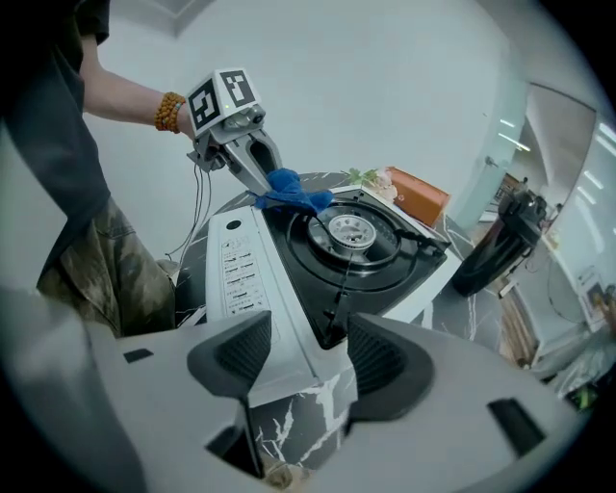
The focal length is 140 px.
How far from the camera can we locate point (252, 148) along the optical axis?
0.677 ft

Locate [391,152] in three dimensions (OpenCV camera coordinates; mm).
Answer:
(569, -625, 828)

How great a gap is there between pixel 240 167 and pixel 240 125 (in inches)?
2.38

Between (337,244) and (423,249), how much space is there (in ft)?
0.41

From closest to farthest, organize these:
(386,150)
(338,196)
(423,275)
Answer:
(423,275)
(338,196)
(386,150)

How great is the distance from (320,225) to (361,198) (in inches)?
4.68

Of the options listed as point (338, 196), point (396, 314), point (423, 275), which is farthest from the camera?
point (338, 196)

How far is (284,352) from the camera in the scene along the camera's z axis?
0.10 m

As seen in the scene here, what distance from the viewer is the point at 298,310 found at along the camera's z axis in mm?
120

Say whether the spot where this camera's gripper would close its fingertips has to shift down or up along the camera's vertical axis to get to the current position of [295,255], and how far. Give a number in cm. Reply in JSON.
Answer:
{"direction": "up", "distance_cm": 3.9}

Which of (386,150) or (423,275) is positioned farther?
(386,150)

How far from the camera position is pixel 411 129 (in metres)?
0.71

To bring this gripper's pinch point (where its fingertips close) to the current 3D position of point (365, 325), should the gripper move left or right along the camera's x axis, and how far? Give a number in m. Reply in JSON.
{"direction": "right", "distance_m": 0.037}

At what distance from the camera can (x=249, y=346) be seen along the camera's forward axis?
0.229ft

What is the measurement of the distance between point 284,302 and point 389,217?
20.8cm

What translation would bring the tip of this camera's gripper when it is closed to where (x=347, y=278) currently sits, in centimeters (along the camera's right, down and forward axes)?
(4.8, -1.6, 4.0)

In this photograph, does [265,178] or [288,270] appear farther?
[265,178]

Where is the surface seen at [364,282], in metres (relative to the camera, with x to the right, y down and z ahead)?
(0.058, 0.041, 0.143)

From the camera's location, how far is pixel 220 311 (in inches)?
4.46

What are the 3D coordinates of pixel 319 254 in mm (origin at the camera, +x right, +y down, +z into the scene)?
(12, 13, 168)

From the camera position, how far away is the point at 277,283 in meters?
0.14

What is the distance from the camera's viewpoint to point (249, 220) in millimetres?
208

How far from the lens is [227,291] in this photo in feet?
0.42

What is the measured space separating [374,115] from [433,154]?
0.64 meters

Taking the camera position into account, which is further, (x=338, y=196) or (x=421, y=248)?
(x=338, y=196)

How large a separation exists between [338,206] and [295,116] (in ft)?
2.41

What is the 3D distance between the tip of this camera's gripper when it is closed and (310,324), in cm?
1.8
